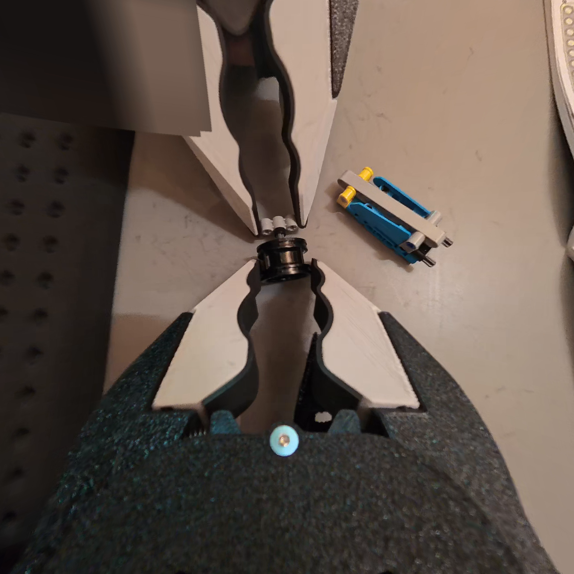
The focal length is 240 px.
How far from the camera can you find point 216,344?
3.13 inches

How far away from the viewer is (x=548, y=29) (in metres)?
0.168

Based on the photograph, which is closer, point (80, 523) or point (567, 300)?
point (80, 523)

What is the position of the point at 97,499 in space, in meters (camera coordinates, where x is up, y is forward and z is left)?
(-0.038, 0.044, 0.034)

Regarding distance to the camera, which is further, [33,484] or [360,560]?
[33,484]

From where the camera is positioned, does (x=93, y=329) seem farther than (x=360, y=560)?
Yes

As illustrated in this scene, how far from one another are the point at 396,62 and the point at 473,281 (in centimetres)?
16.2

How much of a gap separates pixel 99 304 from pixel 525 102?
313mm

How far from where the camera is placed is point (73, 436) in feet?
0.456

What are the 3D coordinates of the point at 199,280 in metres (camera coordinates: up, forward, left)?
(0.004, 0.160, 0.058)

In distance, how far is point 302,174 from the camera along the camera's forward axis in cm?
12.5

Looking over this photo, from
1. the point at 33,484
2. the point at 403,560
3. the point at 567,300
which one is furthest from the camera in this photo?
the point at 567,300

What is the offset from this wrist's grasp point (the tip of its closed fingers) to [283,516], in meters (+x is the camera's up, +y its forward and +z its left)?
(-0.055, -0.111, 0.000)

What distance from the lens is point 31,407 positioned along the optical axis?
0.134m

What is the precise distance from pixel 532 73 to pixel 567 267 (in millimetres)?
136

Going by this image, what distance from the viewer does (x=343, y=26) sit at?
0.097m

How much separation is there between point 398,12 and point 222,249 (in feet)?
0.697

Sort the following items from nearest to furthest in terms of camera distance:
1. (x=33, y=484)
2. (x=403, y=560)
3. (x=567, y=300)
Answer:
(x=403, y=560) < (x=33, y=484) < (x=567, y=300)

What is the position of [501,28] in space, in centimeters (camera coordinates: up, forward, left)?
(18.2, 17.0, -15.1)

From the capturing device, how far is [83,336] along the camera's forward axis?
0.474ft

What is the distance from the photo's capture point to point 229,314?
92 mm

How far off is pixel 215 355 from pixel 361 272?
0.374ft

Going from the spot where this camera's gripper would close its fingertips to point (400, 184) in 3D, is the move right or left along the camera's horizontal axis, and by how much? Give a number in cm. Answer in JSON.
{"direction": "right", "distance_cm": 7.7}

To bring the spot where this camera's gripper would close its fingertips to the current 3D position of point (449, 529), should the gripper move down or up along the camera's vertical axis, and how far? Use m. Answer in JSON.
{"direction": "down", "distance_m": 0.056}

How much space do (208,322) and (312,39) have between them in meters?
0.120

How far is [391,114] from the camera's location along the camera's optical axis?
16.7cm

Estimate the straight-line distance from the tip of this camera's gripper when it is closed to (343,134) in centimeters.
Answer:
10.0
